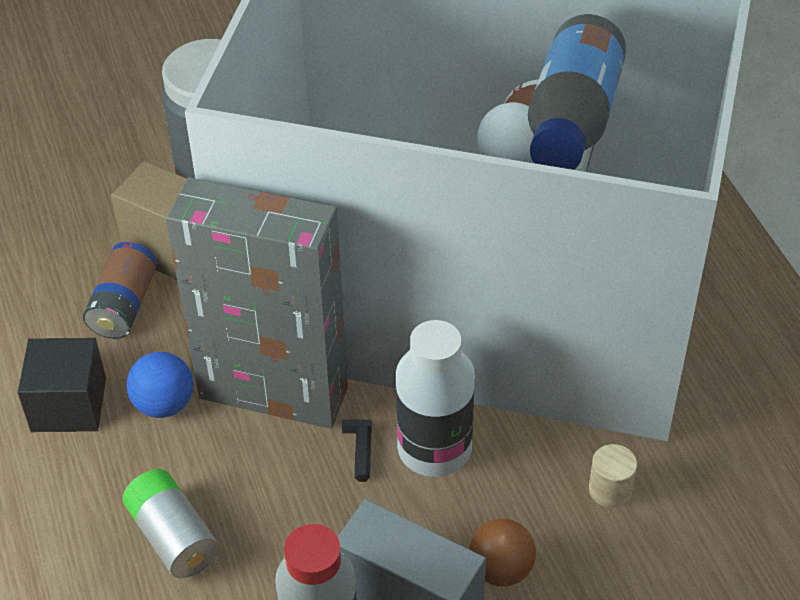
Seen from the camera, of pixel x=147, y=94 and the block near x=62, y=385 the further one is pixel x=147, y=94.
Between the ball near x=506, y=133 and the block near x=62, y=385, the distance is 31.9 cm.
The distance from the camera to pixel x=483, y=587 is 88.8 cm.
